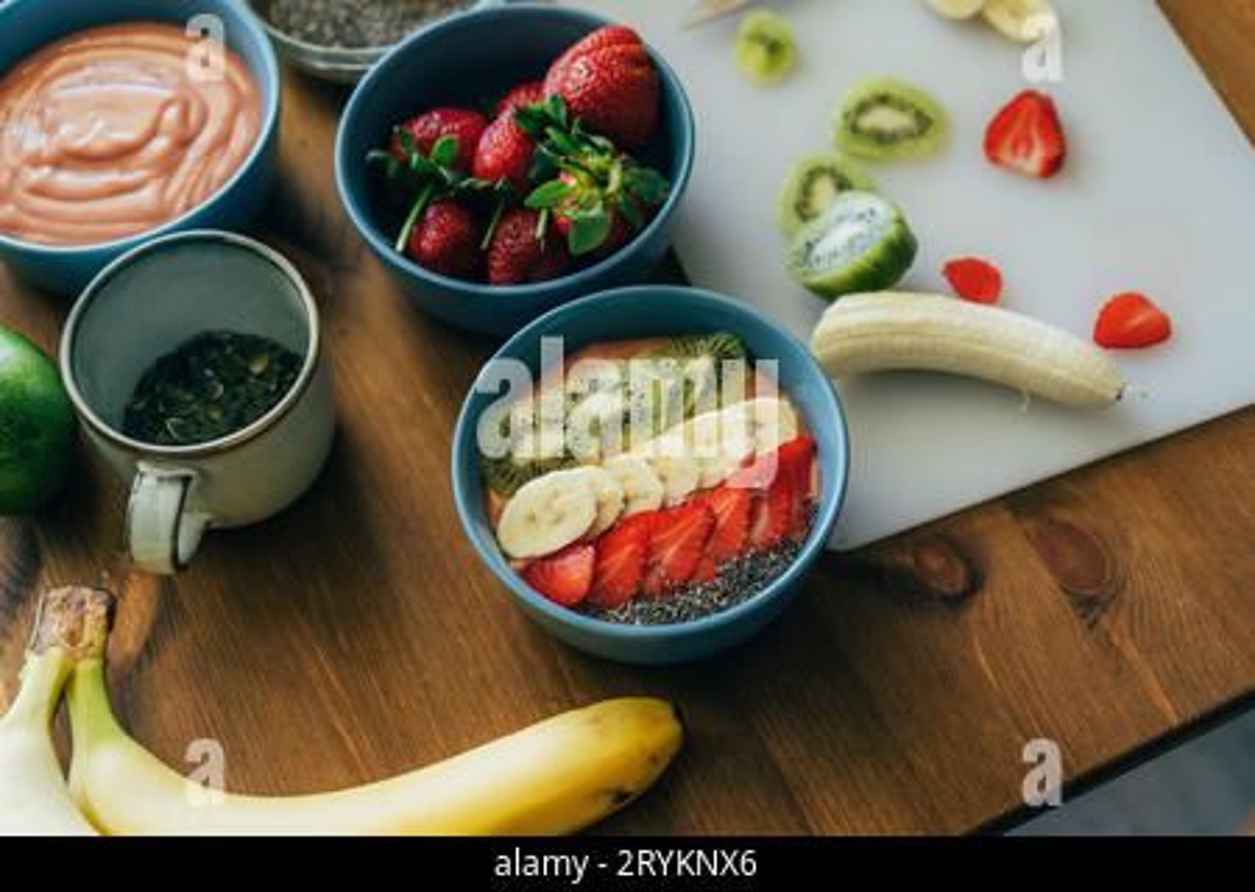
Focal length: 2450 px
depth to the banana on cutting board located at (963, 347) - 83.9 cm.
camera-to-blue ceramic bowl located at (648, 324) distance - 83.1 cm.
the ceramic mug located at (151, 333) distance from lens - 82.7 cm.
distance from camera to the whole banana located at (405, 804) - 76.6 cm.
the surface at (1172, 425) range from camera - 84.2 cm.
camera depth of the surface at (793, 369) - 81.5 cm.
the surface at (564, 380) camera distance - 82.3 cm.
